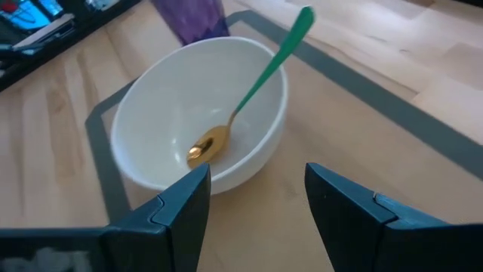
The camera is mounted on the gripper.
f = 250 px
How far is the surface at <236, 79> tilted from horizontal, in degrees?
54°

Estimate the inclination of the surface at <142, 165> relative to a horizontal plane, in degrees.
69°

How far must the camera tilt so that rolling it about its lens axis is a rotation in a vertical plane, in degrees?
54°

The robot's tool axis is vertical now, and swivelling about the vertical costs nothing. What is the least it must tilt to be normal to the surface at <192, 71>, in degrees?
56°

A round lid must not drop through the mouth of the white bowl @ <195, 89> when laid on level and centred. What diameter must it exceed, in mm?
139 mm

